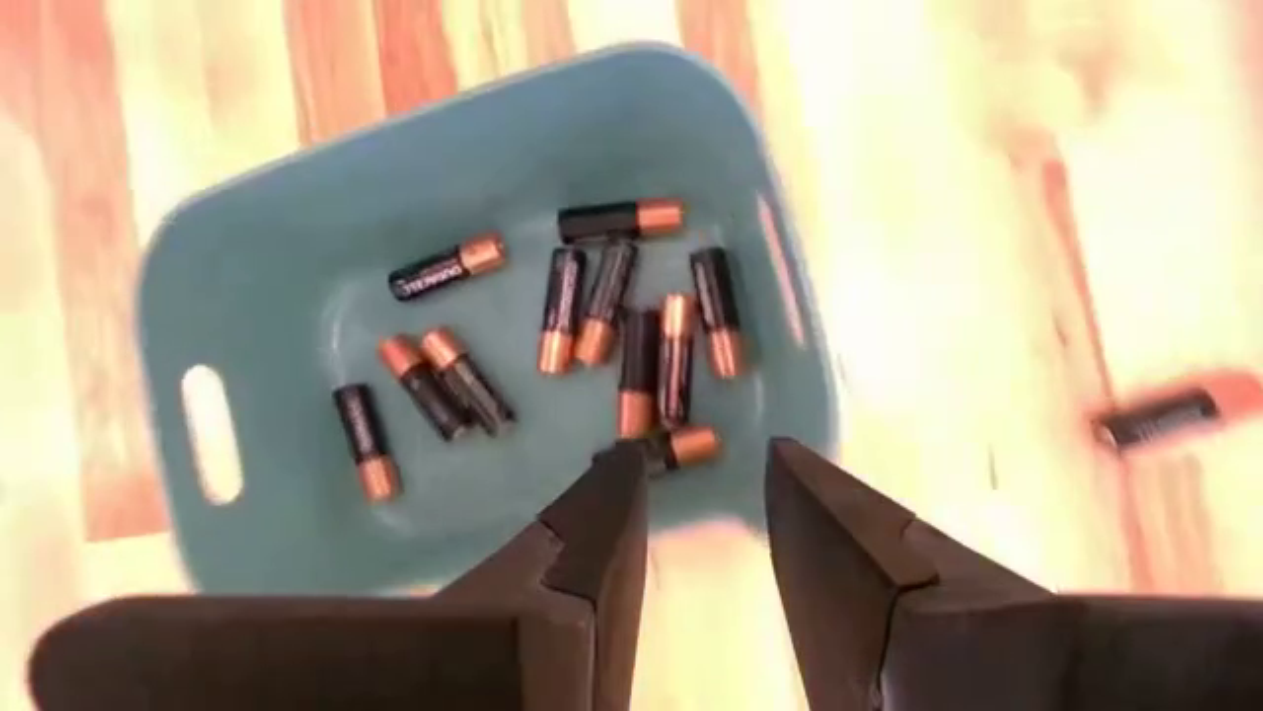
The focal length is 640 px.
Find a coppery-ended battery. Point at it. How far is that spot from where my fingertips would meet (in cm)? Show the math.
Where the fingertips would meet: pixel (705, 475), depth ≈ 10.9 cm
Coppery-ended battery: pixel (476, 257), depth ≈ 25.4 cm
Forward = object depth - fingertip depth = 25.4 - 10.9 = 14.5 cm
Right of the fingertips ≈ -7.7 cm
Down from the fingertips ≈ -6.1 cm
Distance = sqrt(forward^2 + right^2 + down^2) = sqrt(14.5^2 + (-7.7)^2 + (-6.1)^2) = 17.5 cm
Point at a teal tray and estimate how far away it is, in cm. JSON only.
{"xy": [620, 125], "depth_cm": 21.3}
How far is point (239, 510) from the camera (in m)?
0.22
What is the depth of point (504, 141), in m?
0.21
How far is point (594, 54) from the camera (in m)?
0.18
